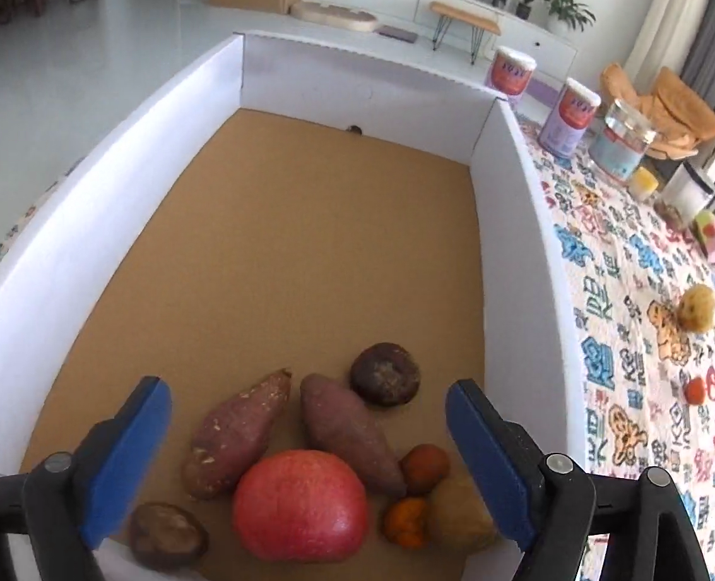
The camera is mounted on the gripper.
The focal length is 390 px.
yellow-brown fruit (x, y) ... (x=459, y=511)
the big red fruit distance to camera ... 14.7cm
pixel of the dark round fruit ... (x=384, y=373)
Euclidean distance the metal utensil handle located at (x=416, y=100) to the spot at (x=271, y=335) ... No metal utensil handle visible
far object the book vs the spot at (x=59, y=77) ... Not in this picture
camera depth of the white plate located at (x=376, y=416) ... Not in this picture
